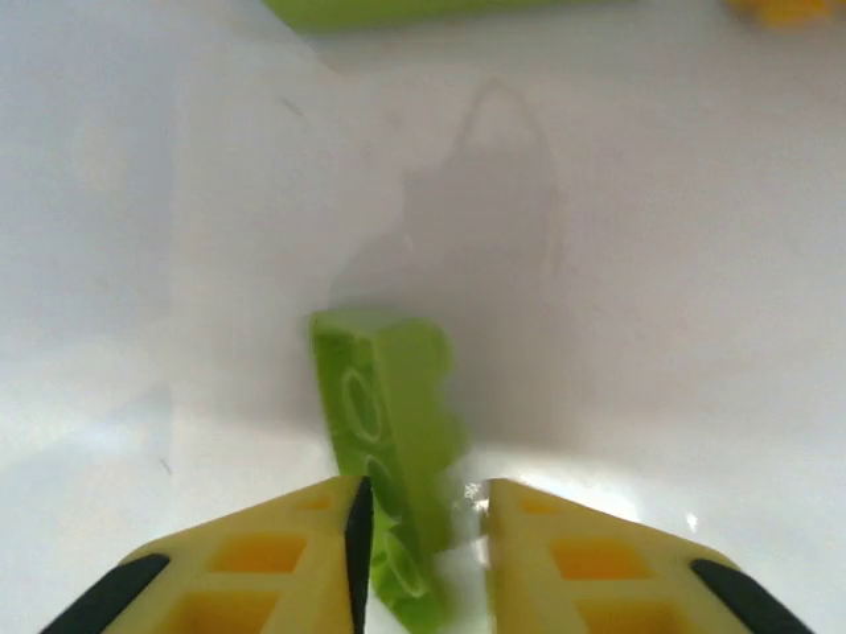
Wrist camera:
(1) Estimate depth: the lime green lego at (380,359).
[A] 8.6 centimeters
[B] 4.4 centimeters
[C] 16.6 centimeters
Solution: A
(2) Give me the side offset to the lime green lego at (380,359), measured from the fingertips. Report lengths in centimetres.
Solution: Left: 0.8 centimeters.
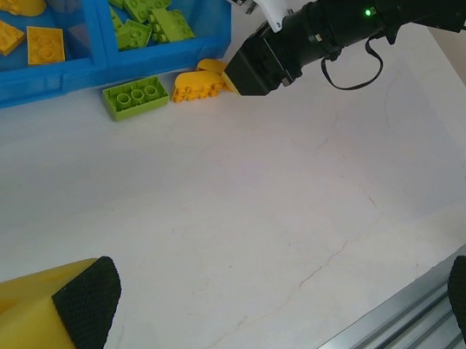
(3) Estimate depth: the orange-yellow brick at (46,46).
[A] 92.4 centimeters
[B] 150.2 centimeters
[C] 56.8 centimeters
[D] 34.9 centimeters
Solution: D
(4) Give me the side offset to the orange-yellow brick at (46,46), measured from the fingertips.
[A] left: 24.3 centimeters
[B] right: 24.3 centimeters
Solution: A
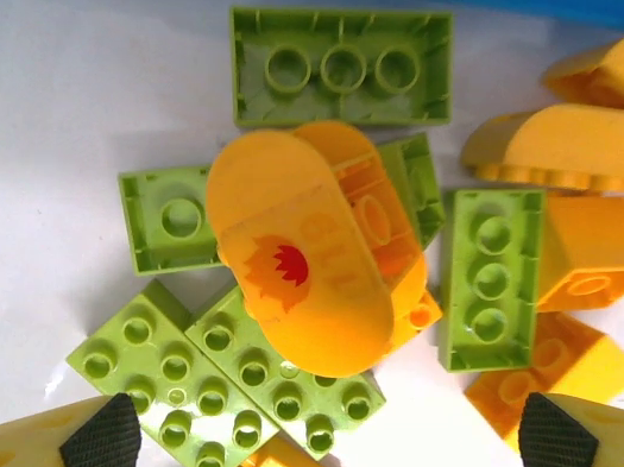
(5) Estimate depth: the lime green brick at (194,411).
[A] 15.2 centimeters
[B] 33.2 centimeters
Solution: A
(6) Give me the side offset to the green lego at (358,67), measured from the fingertips. Report lengths in centimetres.
Solution: Right: 0.9 centimeters.
